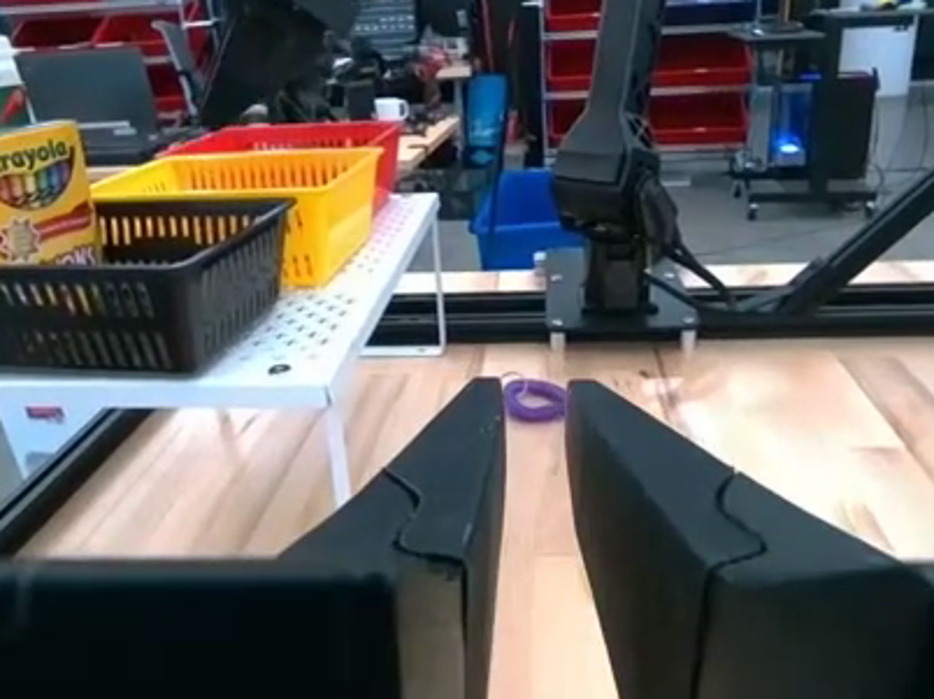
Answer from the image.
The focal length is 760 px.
Q1. What's the straight-line gap from fingertip to the yellow-and-green crayon box at pixel (1,184), in centimetres? Round it. Leave out the unit.
A1. 30

Q2. Determine whether the yellow bin at pixel (340,207) is within 10 cm of the end-effector fingertips. Write 1 for yes and 0 for no.
A2. 0

